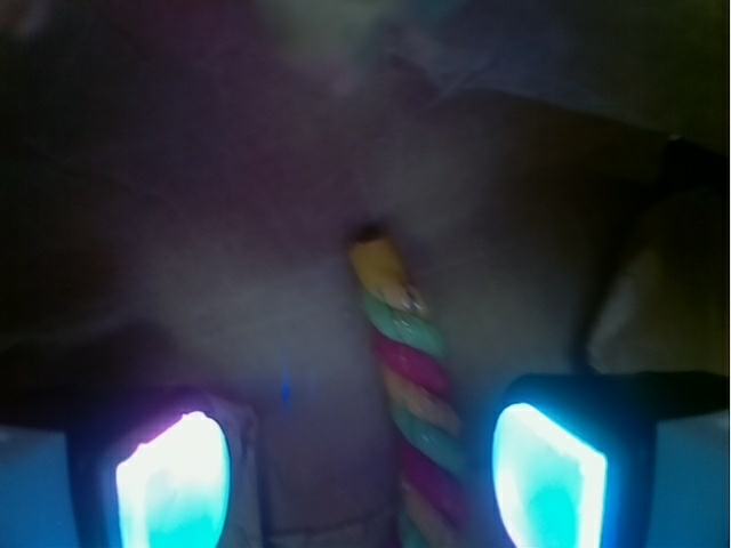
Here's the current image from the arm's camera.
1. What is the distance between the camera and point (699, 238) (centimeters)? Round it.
Looks like 11cm.
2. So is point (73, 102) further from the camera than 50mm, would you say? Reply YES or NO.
YES
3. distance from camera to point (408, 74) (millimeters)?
The depth is 110mm.
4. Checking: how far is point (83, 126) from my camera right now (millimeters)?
I'd estimate 104mm.
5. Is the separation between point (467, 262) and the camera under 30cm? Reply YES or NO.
YES
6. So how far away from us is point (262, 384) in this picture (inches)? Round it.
Point (262, 384) sits about 4in away.
